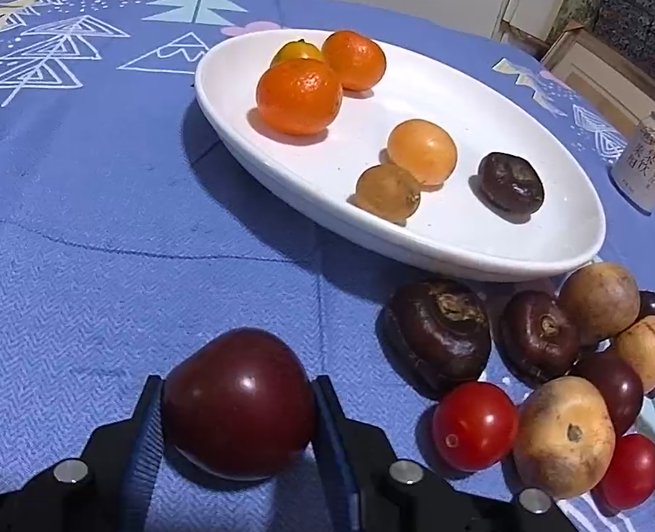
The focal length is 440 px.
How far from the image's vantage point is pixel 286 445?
0.099 m

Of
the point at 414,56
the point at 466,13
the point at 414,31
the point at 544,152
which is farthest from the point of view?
the point at 466,13

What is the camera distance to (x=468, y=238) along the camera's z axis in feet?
0.717

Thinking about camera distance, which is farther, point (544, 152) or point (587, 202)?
point (544, 152)

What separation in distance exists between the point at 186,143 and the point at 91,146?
0.170 feet

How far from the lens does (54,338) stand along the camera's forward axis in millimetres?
128

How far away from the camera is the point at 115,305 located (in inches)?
5.73

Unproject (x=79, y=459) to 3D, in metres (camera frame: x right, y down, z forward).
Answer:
(-0.049, 0.040, 0.074)

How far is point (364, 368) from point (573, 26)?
1.696 m

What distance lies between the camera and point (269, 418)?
9.6 cm

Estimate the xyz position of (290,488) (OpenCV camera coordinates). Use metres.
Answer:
(-0.009, 0.067, 0.122)

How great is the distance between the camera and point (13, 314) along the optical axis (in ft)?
0.421

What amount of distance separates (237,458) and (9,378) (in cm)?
8.4

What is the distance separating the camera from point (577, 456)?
0.127 meters

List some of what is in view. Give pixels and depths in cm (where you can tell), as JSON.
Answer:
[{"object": "white oval dish", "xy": [495, 237], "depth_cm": 22.8}, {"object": "dark red plum", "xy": [240, 403], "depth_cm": 9.5}, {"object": "drink can", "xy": [648, 164]}]

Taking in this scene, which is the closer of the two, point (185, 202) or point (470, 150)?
point (185, 202)

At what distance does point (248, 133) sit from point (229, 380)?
0.540ft

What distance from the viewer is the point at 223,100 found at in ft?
0.728
